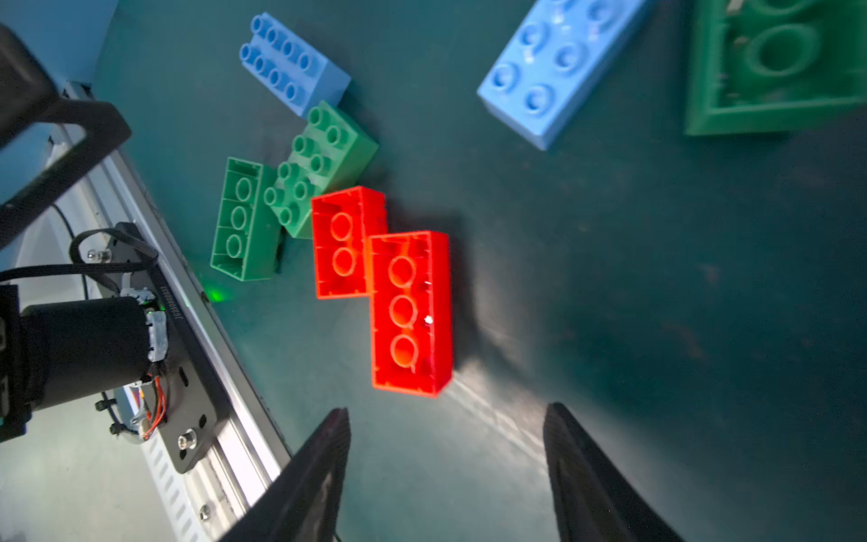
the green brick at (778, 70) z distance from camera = 3.6 in.
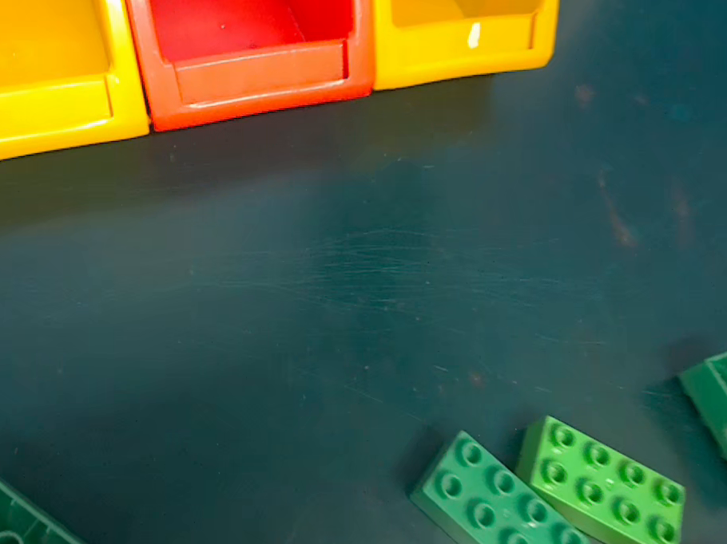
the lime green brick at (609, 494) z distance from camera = 8.9 in.
